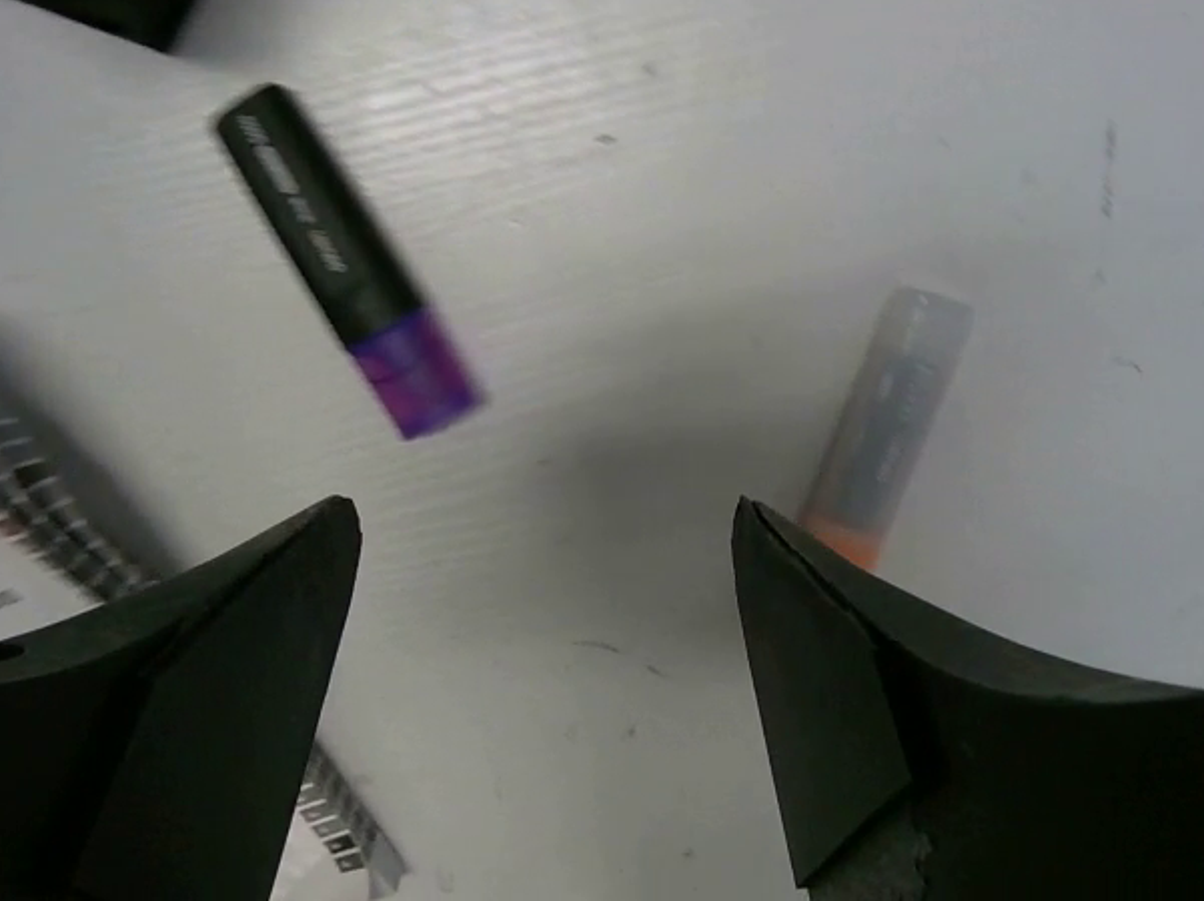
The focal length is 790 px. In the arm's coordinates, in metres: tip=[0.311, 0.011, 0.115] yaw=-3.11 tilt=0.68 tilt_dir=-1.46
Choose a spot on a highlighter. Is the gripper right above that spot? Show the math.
Highlighter: pixel (387, 329)
Spot straight below the gripper: (578, 419)
Error right in the picture ≈ -0.054 m
Error up in the picture ≈ 0.029 m
Picture right, in the arm's axes = (cos(yaw), sin(yaw)) = (cos(-3.11), sin(-3.11)) = (-1.000, -0.032)
Picture up, in the arm's axes = (-sin(yaw), cos(yaw)) = (0.032, -1.000)
Move = error right · picture right + error up · picture up = -0.054 · (-1.000, -0.032) + 0.029 · (0.032, -1.000) = (0.055, -0.027) m
Target = tip + move = (0.311, 0.011) + (0.055, -0.027) = (0.366, -0.016) m
Length of the move = √(0.055² + (-0.027)²) = 0.061 m
Lined up (within 0.02 m)? 0.061 ≥ 0.02, so no
